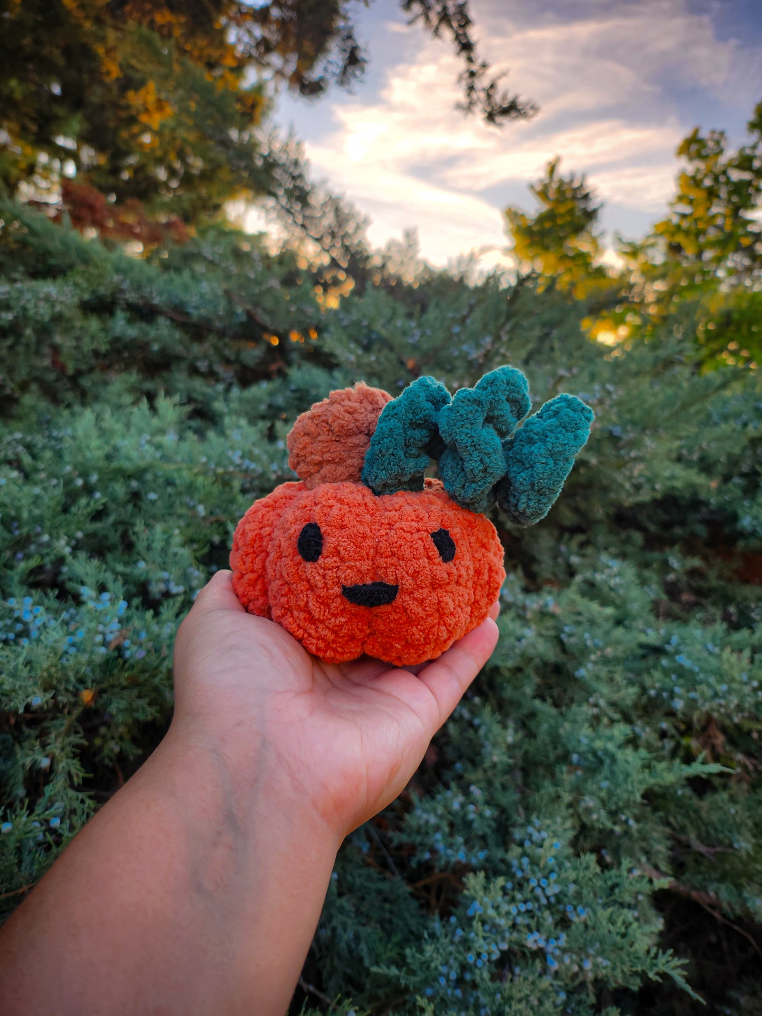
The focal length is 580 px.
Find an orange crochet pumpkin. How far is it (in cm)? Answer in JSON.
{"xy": [380, 523], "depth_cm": 21.8}
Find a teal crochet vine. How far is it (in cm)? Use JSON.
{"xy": [480, 443], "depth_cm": 20.7}
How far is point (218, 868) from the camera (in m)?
0.177
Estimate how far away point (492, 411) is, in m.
0.213
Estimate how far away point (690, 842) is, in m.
0.326
